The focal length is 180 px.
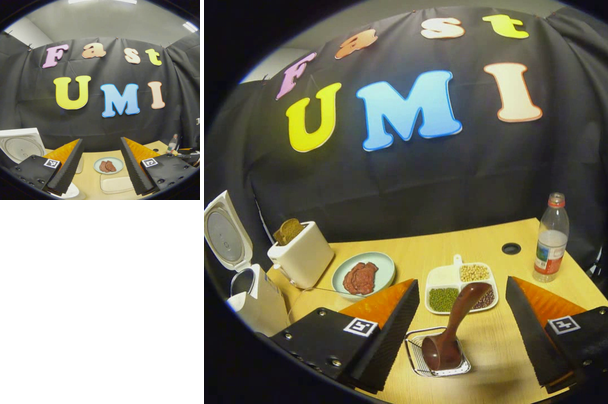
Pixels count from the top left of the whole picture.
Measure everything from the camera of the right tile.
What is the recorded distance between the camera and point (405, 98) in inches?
21.28

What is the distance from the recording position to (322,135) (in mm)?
644

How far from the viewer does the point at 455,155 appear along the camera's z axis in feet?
1.86

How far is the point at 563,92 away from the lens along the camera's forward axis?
34.5 centimetres

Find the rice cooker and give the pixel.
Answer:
[252,292]

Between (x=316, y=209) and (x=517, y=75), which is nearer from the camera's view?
(x=517, y=75)

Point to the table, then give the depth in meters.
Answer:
[493, 241], 0.467 meters

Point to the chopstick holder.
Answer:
(420, 358)

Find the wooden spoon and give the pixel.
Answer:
(451, 325)

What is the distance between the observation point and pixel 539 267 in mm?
261

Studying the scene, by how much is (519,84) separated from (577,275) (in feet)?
2.33

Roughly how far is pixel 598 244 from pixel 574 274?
0.40 metres

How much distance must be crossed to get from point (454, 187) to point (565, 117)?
524 millimetres

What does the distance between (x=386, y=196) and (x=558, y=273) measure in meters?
0.61

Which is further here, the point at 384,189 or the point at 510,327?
the point at 384,189

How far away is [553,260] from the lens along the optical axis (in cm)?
23.3

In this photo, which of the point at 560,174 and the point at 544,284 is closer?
the point at 544,284

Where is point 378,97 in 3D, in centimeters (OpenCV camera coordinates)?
(-13.3, -42.5, 55.5)

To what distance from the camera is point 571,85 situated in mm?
309

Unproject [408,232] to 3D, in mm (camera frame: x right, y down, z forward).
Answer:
(9, 139, 709)

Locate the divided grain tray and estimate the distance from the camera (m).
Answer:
(460,282), 0.355 m

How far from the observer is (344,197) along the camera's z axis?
0.71m
